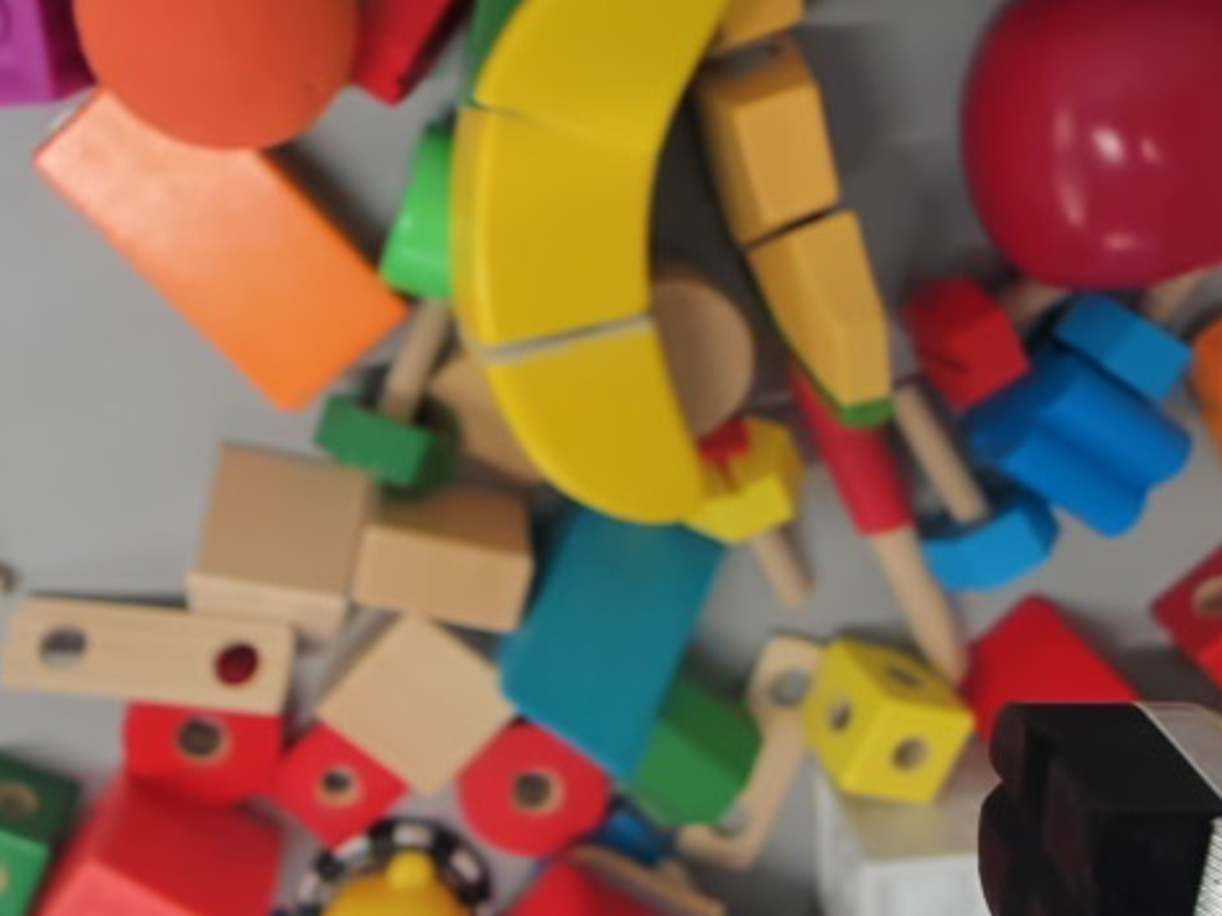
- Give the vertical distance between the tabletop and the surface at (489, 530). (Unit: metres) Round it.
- It's 0.03 m up.
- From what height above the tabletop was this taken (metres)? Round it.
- The camera is at 0.35 m.
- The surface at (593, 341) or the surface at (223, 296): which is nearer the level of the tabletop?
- It's the surface at (223, 296).
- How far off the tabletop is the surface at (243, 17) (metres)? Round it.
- Its height is 0.07 m.
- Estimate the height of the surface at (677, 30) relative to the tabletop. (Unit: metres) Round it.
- It's 0.07 m up.
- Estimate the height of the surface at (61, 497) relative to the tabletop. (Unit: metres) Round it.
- It's 0.00 m up.
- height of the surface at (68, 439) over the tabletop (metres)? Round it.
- Its height is 0.00 m.
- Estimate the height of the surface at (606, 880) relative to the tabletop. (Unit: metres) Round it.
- Its height is 0.02 m.
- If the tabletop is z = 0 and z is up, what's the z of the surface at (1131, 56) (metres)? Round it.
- It's 0.06 m up.
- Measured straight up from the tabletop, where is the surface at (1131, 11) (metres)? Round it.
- Its height is 0.06 m.
